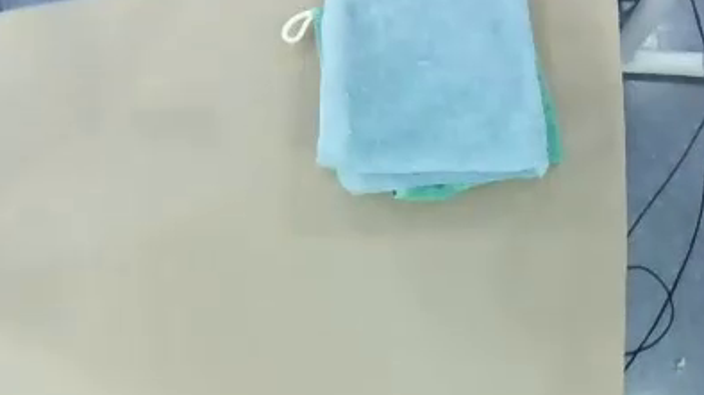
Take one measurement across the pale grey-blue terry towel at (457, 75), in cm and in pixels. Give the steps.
True size ≈ 17.7 cm
Edge pixels: (322, 93), (535, 66)
Apparent size = √((535 − 322)² + (93 − 66)²) = 215 px
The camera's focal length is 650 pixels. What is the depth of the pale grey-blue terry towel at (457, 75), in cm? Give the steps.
Depth = focal length × true size ÷ apparent size = 650 × 17.7 ÷ 215 = 53.5 cm
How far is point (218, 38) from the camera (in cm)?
56.3
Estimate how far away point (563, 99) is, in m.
0.545
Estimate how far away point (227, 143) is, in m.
0.556
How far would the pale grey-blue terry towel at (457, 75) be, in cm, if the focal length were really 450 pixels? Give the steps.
Depth = focal length × true size ÷ apparent size = 450 × 17.7 ÷ 215 = 37.0 cm
